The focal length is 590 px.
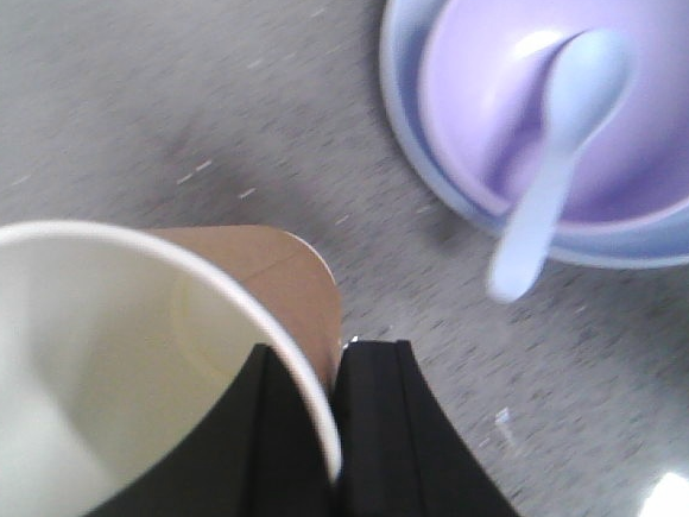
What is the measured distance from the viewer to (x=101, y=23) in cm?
39.1

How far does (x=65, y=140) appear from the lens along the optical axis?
385 millimetres

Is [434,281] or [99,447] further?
[434,281]

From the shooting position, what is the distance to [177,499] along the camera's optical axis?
6.6 cm

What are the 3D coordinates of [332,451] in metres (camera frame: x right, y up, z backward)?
(-0.002, -0.027, -0.082)

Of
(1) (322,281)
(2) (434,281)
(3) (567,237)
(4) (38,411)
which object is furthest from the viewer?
(2) (434,281)

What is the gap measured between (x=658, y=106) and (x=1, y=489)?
0.29 metres

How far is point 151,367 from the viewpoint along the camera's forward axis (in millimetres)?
165

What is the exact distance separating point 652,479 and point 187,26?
0.36m

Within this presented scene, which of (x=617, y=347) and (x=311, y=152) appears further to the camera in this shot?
(x=311, y=152)

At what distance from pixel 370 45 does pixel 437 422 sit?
0.29 metres

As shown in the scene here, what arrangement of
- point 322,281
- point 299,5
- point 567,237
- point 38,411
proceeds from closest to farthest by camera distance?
point 38,411 → point 322,281 → point 567,237 → point 299,5

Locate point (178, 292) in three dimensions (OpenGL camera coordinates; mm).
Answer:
(-48, -10, -169)

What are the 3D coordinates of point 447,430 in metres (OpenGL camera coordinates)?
(0.015, -0.025, -0.086)

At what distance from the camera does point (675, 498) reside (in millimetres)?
280

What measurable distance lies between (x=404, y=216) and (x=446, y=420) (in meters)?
0.24

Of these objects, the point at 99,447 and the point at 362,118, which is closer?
the point at 99,447

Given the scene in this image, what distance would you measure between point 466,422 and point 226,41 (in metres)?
0.27

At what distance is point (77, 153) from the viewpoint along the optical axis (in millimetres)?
382

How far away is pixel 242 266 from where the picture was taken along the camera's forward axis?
0.433ft

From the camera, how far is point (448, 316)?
313 mm

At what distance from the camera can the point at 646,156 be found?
27.0 centimetres

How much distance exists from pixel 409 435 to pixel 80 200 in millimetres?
347
